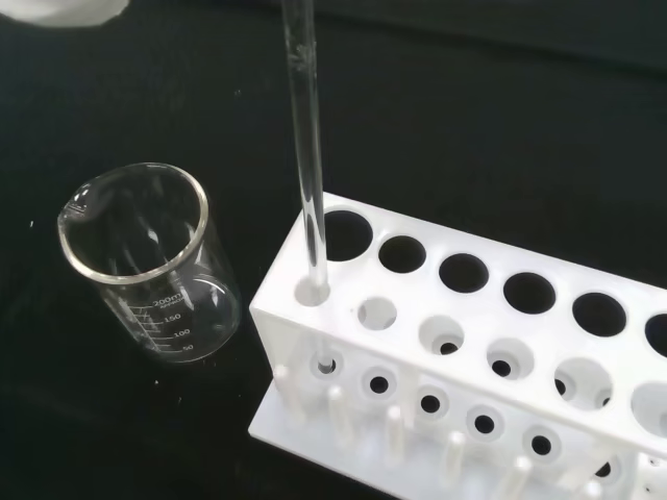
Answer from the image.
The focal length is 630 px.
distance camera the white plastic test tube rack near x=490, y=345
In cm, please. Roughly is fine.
26 cm
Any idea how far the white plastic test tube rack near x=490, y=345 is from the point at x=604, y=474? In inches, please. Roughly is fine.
4 in
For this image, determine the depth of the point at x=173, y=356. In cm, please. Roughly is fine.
35 cm
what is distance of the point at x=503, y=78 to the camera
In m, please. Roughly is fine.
0.47 m
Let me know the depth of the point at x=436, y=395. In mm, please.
334 mm
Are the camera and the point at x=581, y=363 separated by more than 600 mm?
nope
